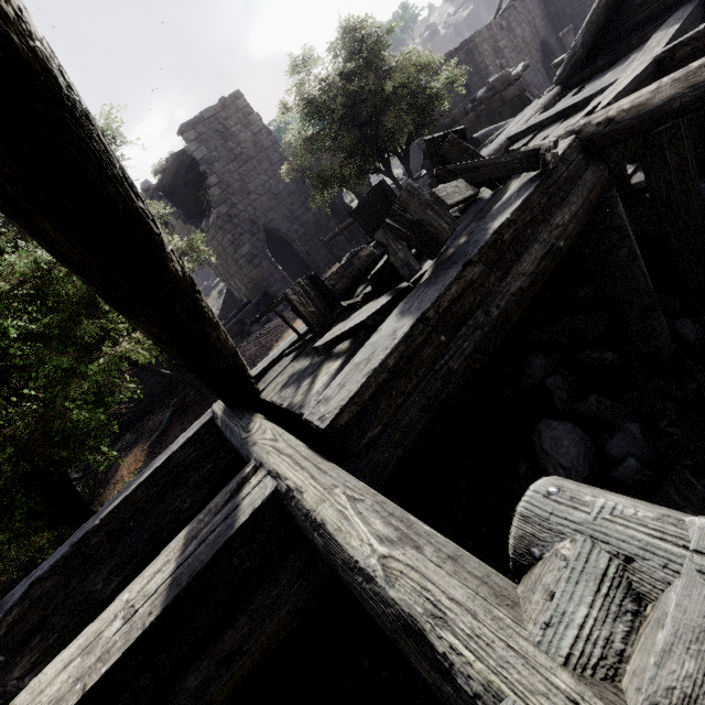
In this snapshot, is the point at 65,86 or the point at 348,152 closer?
the point at 65,86

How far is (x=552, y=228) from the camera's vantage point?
3.62 meters

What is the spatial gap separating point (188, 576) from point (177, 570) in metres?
0.19

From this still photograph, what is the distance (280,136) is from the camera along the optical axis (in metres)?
41.9

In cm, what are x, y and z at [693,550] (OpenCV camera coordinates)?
(82, 47, 84)

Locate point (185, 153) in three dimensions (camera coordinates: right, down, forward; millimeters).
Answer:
(-8426, -10039, 17797)

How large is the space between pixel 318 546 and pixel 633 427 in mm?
5174

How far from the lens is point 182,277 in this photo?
1.93m

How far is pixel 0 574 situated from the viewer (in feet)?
39.1

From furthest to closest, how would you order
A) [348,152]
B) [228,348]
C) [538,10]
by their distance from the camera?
1. [538,10]
2. [348,152]
3. [228,348]

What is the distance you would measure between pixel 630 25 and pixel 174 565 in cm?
1040

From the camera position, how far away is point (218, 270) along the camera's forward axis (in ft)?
72.6

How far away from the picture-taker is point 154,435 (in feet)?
40.7

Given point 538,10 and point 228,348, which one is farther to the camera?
point 538,10

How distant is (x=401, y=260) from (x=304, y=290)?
1.23 metres

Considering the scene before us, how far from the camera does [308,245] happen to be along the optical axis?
66.2 feet

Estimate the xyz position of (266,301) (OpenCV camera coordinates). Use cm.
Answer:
(-489, -290, 1995)

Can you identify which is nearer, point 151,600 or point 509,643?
point 509,643

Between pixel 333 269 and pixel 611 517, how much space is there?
55.9 ft

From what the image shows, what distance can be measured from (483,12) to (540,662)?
11148cm

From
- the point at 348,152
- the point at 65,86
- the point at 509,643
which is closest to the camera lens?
the point at 509,643

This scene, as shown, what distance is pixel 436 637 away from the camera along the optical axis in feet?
3.46

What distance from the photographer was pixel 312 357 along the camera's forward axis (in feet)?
13.4
